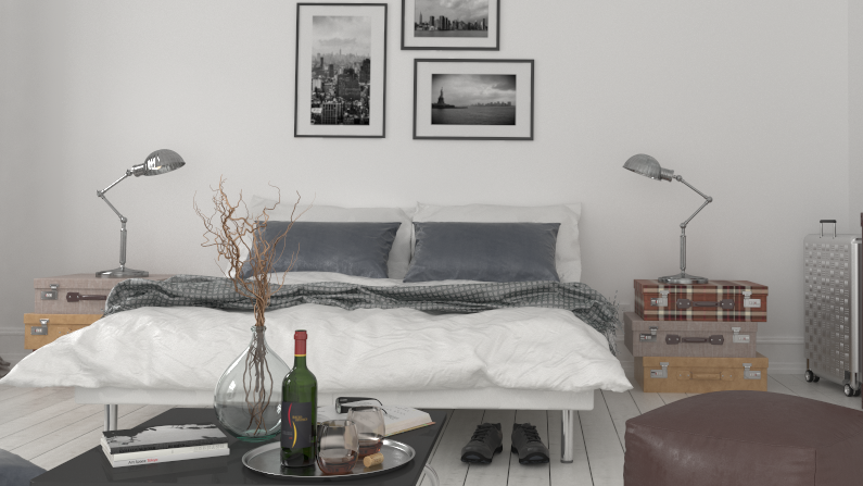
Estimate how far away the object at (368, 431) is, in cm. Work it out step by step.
Endpoints: (363, 405), (363, 458)
Actual size ~ 12.7 cm
Size in pixels = 458 - 405 = 53 px
Focal length ~ 960 px
Distance from the camera = focal length * actual size / size in pixels = 960 * 12.7 / 53 = 230.0 cm
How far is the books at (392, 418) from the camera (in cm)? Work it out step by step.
Endpoints: (317, 419), (432, 421)
Actual size ~ 31.6 cm
Size in pixels = sqrt((432 - 317)**2 + (421 - 419)**2) = 115 px
Distance from the camera = focal length * actual size / size in pixels = 960 * 31.6 / 115 = 263.8 cm
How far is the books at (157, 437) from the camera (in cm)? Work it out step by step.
Endpoints: (101, 442), (224, 433)
Actual size ~ 29.5 cm
Size in pixels = sqrt((224 - 101)**2 + (442 - 433)**2) = 123 px
Distance from the camera = focal length * actual size / size in pixels = 960 * 29.5 / 123 = 230.2 cm
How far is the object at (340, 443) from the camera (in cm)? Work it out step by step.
Endpoints: (337, 419), (337, 474)
Actual size ~ 12.2 cm
Size in pixels = 474 - 419 = 55 px
Distance from the camera = focal length * actual size / size in pixels = 960 * 12.2 / 55 = 212.9 cm
